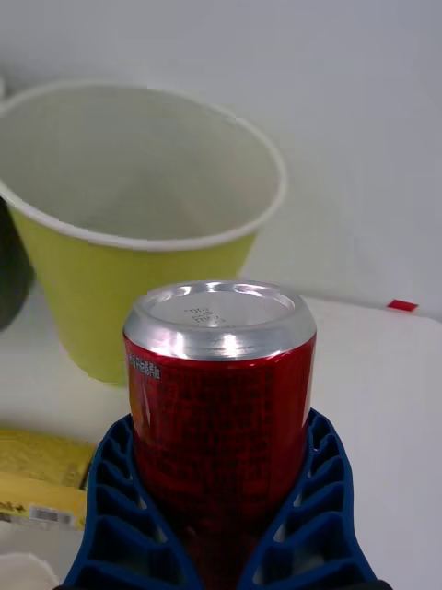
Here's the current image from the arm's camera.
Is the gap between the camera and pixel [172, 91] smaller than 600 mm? yep
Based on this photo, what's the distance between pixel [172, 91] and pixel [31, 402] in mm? 322 mm
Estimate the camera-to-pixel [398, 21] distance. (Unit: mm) 269 mm
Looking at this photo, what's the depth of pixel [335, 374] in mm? 449 mm
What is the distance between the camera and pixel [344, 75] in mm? 297 mm
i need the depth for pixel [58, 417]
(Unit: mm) 351 mm
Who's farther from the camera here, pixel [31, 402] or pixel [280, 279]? pixel [280, 279]
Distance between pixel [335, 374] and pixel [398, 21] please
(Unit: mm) 353 mm
